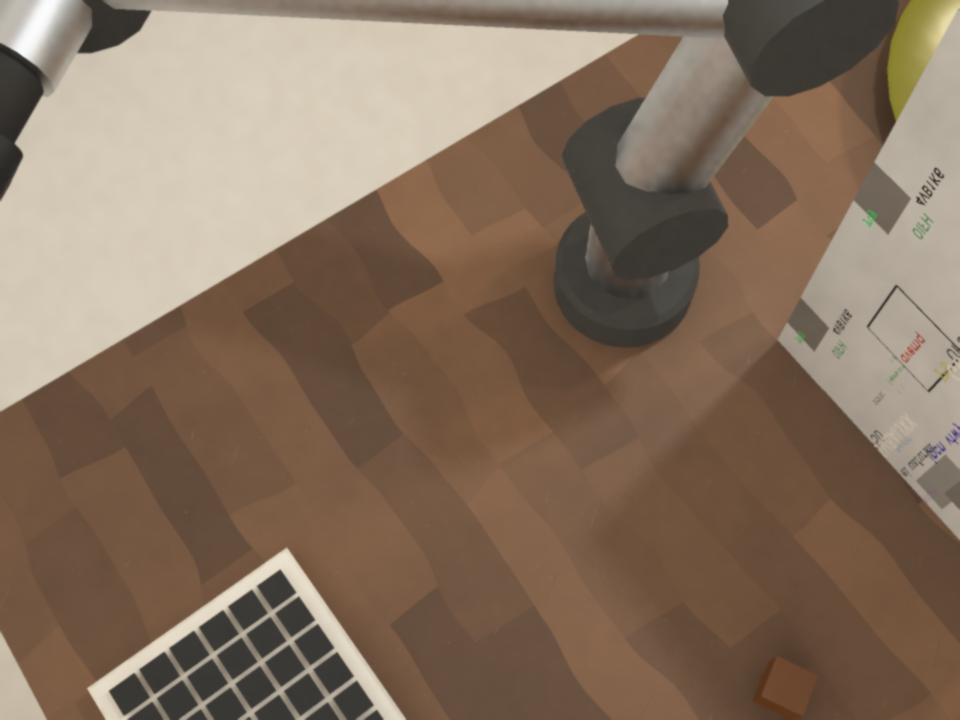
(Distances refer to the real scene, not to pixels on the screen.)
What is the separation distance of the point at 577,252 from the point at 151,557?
1.015 ft

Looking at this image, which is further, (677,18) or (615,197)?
(615,197)

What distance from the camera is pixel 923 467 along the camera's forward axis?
0.670m

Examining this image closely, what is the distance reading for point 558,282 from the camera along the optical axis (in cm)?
71.8

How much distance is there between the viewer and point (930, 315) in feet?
1.896

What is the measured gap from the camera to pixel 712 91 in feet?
1.772

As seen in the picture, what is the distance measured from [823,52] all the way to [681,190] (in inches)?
4.53

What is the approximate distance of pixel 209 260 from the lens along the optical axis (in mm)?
1610

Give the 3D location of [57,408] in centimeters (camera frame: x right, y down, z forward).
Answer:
(-25.8, 3.0, 72.3)

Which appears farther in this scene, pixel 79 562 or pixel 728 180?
pixel 728 180

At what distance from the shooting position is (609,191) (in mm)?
616

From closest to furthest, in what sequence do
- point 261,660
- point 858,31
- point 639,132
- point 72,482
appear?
1. point 858,31
2. point 639,132
3. point 261,660
4. point 72,482

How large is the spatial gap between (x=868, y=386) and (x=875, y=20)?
0.241 metres

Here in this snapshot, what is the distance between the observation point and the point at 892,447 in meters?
0.688

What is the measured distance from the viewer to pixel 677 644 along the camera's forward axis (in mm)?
663

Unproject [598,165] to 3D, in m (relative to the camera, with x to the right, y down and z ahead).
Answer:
(0.062, -0.102, 0.621)

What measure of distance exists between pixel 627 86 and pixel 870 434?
0.285m
